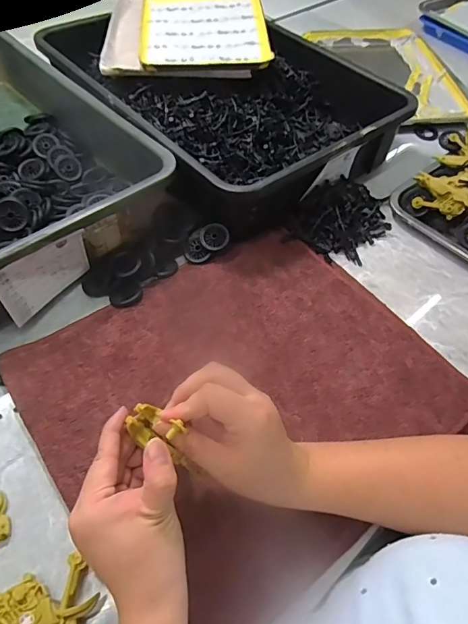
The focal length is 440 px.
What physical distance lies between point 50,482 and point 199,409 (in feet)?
0.60

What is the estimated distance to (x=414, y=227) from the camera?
0.60 meters

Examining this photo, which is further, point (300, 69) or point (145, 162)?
point (300, 69)

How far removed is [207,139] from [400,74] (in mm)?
496

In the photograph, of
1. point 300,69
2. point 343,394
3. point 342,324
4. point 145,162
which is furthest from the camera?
point 300,69

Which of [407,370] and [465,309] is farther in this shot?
[465,309]

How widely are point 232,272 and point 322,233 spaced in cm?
13.5

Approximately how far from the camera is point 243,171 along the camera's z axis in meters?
0.64

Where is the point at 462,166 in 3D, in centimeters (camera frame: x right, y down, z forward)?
(32.6, -20.7, 62.2)

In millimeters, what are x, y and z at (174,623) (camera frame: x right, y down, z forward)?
(-37, 194, 277)

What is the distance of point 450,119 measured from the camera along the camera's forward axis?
75.8 cm

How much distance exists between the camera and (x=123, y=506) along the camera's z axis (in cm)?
28.6

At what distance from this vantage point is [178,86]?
2.239 feet

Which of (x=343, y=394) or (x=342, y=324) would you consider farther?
(x=342, y=324)

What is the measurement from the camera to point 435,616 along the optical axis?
9.14 inches

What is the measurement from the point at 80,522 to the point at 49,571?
119 millimetres

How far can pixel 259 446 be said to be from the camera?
11.96 inches

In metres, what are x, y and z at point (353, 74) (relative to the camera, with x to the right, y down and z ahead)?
(0.188, -0.372, 0.683)

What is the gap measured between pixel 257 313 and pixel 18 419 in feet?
0.88

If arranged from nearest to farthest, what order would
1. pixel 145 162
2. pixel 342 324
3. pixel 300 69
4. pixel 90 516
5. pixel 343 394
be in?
pixel 90 516, pixel 343 394, pixel 342 324, pixel 145 162, pixel 300 69

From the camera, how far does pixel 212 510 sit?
0.39 meters

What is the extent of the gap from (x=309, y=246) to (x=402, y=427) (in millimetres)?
251

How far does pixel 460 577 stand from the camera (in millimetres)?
254
